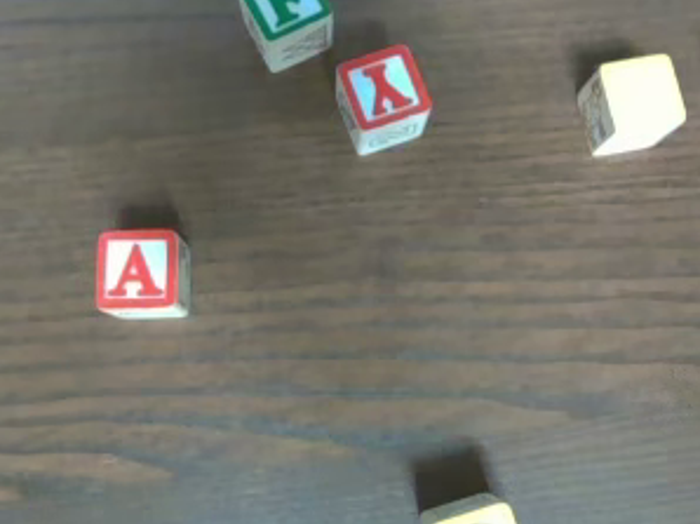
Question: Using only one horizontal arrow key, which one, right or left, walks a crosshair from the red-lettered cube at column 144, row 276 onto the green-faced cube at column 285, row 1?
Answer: Right

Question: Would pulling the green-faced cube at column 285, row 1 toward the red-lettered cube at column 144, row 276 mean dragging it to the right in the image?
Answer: No

